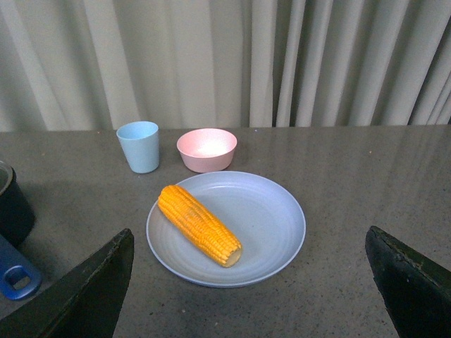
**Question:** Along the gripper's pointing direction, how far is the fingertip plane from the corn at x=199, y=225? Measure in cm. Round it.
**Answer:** 21 cm along the approach axis.

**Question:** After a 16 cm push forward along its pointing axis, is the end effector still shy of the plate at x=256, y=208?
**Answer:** Yes.

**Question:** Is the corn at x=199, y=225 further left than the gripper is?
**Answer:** Yes.

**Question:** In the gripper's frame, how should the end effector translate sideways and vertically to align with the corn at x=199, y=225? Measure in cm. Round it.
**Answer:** The alignment correction needed for the corn at x=199, y=225 in the end effector's frame is 4 cm to the left and 18 cm down.

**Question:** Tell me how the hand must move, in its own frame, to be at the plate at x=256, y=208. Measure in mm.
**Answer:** Shift 40 mm to the right, 209 mm down and 291 mm forward.

